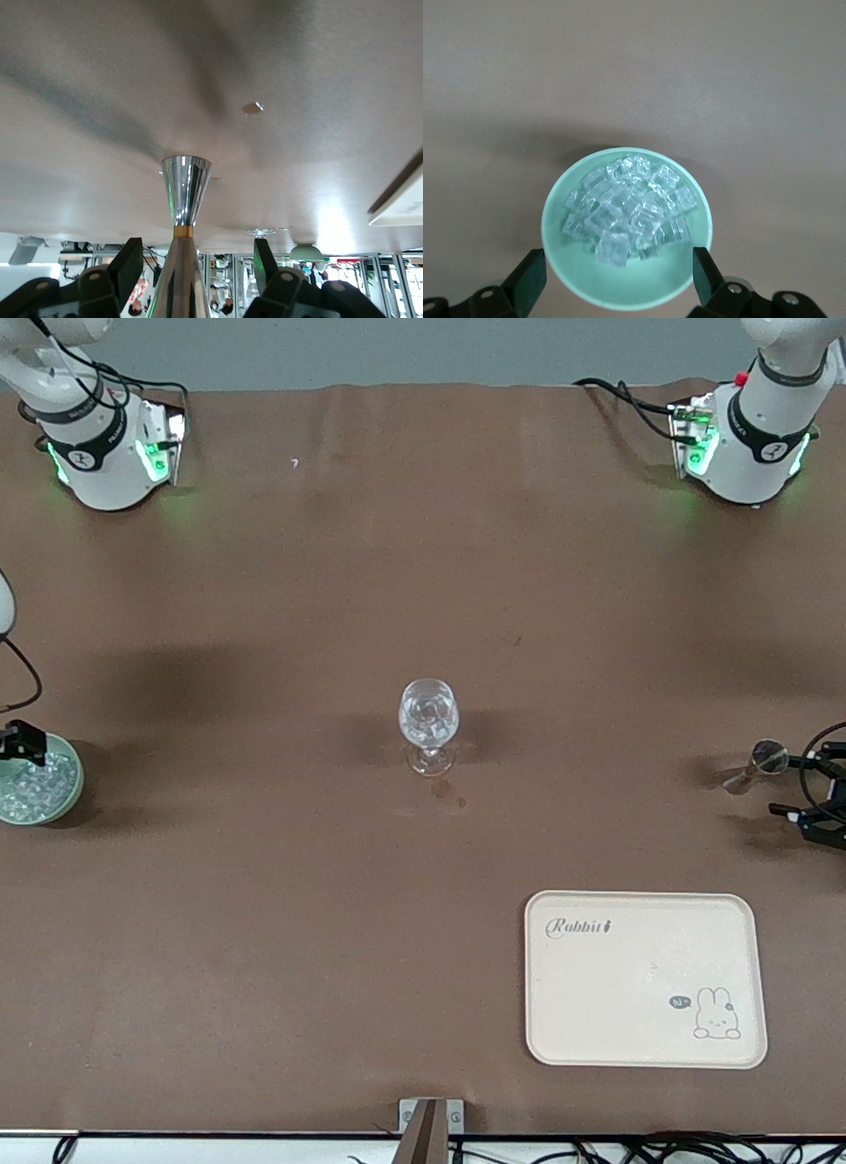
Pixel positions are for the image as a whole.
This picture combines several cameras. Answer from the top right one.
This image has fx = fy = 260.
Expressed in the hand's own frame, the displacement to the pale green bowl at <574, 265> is 41 mm to the left, 36 mm down and 50 mm forward.
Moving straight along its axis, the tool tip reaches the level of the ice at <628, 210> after 58 mm.
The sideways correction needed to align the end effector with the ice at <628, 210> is 5 mm to the right.
